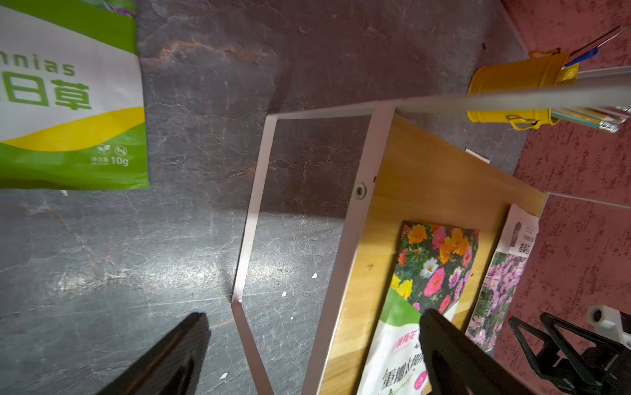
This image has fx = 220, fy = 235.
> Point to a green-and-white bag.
(x=68, y=102)
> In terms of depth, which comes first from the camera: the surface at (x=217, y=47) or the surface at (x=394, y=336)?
The surface at (x=394, y=336).
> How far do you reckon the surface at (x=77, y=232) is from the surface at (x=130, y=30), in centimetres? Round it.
15 cm.
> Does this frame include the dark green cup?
No.
